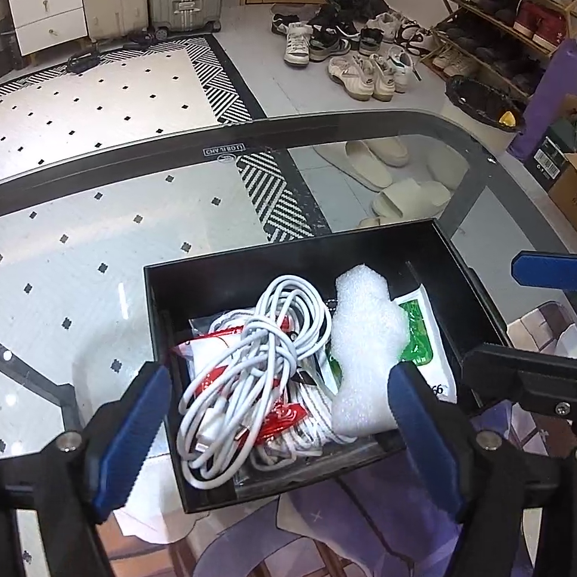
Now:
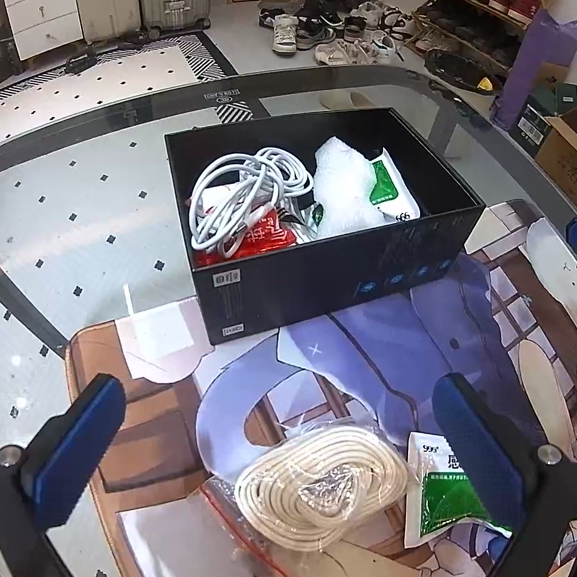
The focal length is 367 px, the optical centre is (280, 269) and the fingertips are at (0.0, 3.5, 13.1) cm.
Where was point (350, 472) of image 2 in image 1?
out of view
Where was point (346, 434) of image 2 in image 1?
out of view
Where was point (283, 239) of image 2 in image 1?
[292, 419]
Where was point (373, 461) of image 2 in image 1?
out of view
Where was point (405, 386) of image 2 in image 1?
[405, 546]
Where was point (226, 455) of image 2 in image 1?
out of view
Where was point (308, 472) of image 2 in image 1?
out of view
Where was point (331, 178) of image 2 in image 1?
[355, 331]
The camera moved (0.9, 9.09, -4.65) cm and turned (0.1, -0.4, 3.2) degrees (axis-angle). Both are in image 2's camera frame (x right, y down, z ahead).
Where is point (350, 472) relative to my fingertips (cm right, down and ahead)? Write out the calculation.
In image 1: out of view, so can't triangulate
Depth: about 16.6 cm
Right of the camera: about 3.6 cm
Down from the camera: about 10.4 cm
From the fingertips = (right, down, depth) - fingertips = (3.6, 10.4, 16.6) - (0.0, 3.5, 13.1) = (3.6, 6.9, 3.5) cm
If I closed now, would that point be between the fingertips? no
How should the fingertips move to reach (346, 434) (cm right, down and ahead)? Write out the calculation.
In image 1: out of view, so can't triangulate
Depth: about 17.7 cm
Right of the camera: about 3.5 cm
Down from the camera: about 8.7 cm
From the fingertips = (right, down, depth) - fingertips = (3.5, 8.7, 17.7) - (0.0, 3.5, 13.1) = (3.5, 5.2, 4.6) cm
If I closed now, would that point be between the fingertips? no
